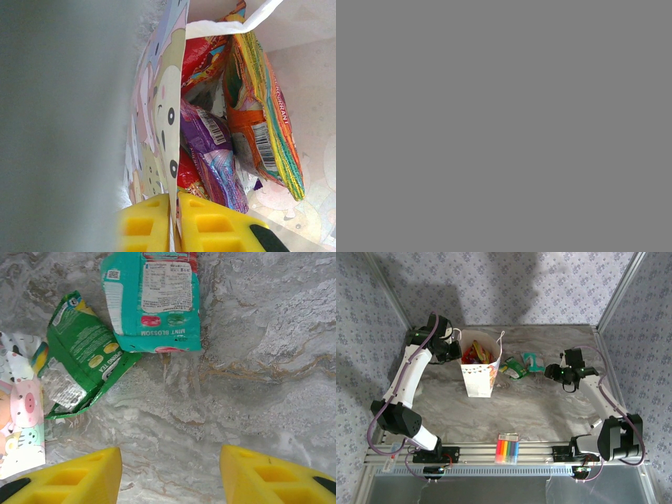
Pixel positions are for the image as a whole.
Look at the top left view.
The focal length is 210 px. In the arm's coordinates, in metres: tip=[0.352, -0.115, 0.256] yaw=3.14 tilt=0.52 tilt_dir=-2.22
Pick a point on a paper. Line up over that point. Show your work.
Paper: at (174, 220)
Spot straight below the gripper: (123, 143)
Error right in the picture ≈ -0.005 m (measured parallel to the ground, though from here the point appears right of the landing spot)
Error up in the picture ≈ 0.001 m
Picture right, in the arm's axes = (cos(yaw), sin(yaw)) = (cos(3.14), sin(3.14)) = (-1.000, 0.002)
Picture up, in the arm's axes = (-sin(yaw), cos(yaw)) = (-0.002, -1.000)
Move = error right × picture right + error up × picture up = -0.005 × (-1.000, 0.002) + 0.001 × (-0.002, -1.000) = (0.005, -0.001) m
New position = tip + move = (0.352, -0.115) + (0.005, -0.001) = (0.357, -0.116) m
Distance to move = √(0.005² + (-0.001)²) = 0.005 m
Lined up before the move (within 0.02 m)? 0.005 < 0.02, so yes
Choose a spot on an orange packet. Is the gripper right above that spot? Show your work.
Orange packet: at (262, 115)
Spot straight below the gripper: (123, 143)
Error right in the picture ≈ 0.078 m
Error up in the picture ≈ 0.040 m
Picture right, in the arm's axes = (cos(yaw), sin(yaw)) = (cos(3.14), sin(3.14)) = (-1.000, 0.002)
Picture up, in the arm's axes = (-sin(yaw), cos(yaw)) = (-0.002, -1.000)
Move = error right × picture right + error up × picture up = 0.078 × (-1.000, 0.002) + 0.040 × (-0.002, -1.000) = (-0.078, -0.040) m
New position = tip + move = (0.352, -0.115) + (-0.078, -0.040) = (0.274, -0.155) m
Distance to move = √((-0.078)² + (-0.040)²) = 0.088 m
Lined up (within 0.02 m)? 0.088 ≥ 0.02, so no
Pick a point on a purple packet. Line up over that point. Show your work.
Purple packet: at (215, 152)
Spot straight below the gripper: (123, 143)
Error right in the picture ≈ 0.058 m
Error up in the picture ≈ 0.010 m (measured parallel to the ground, though from here the point appears below the landing spot)
Picture right, in the arm's axes = (cos(yaw), sin(yaw)) = (cos(3.14), sin(3.14)) = (-1.000, 0.002)
Picture up, in the arm's axes = (-sin(yaw), cos(yaw)) = (-0.002, -1.000)
Move = error right × picture right + error up × picture up = 0.058 × (-1.000, 0.002) + 0.010 × (-0.002, -1.000) = (-0.058, -0.010) m
New position = tip + move = (0.352, -0.115) + (-0.058, -0.010) = (0.294, -0.125) m
Distance to move = √((-0.058)² + (-0.010)²) = 0.059 m
Lined up before the move (within 0.02 m)? 0.059 ≥ 0.02, so no
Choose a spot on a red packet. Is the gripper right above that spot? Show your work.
Red packet: at (202, 58)
Spot straight below the gripper: (123, 143)
Error right in the picture ≈ 0.041 m
Error up in the picture ≈ 0.082 m
Picture right, in the arm's axes = (cos(yaw), sin(yaw)) = (cos(3.14), sin(3.14)) = (-1.000, 0.002)
Picture up, in the arm's axes = (-sin(yaw), cos(yaw)) = (-0.002, -1.000)
Move = error right × picture right + error up × picture up = 0.041 × (-1.000, 0.002) + 0.082 × (-0.002, -1.000) = (-0.041, -0.082) m
New position = tip + move = (0.352, -0.115) + (-0.041, -0.082) = (0.311, -0.197) m
Distance to move = √((-0.041)² + (-0.082)²) = 0.092 m
Lined up (within 0.02 m)? 0.092 ≥ 0.02, so no
